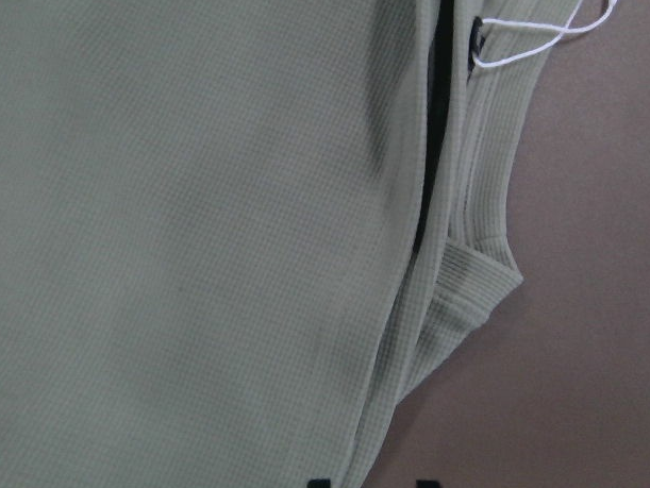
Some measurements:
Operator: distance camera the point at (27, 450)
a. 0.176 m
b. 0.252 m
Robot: a
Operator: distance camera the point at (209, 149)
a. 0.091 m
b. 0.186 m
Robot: b
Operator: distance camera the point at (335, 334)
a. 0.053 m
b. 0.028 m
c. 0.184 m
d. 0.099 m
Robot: c
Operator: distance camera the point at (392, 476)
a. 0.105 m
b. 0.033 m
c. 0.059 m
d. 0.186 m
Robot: d
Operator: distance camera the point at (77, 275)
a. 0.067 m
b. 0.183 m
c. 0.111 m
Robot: b
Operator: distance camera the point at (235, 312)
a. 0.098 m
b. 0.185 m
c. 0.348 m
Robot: b
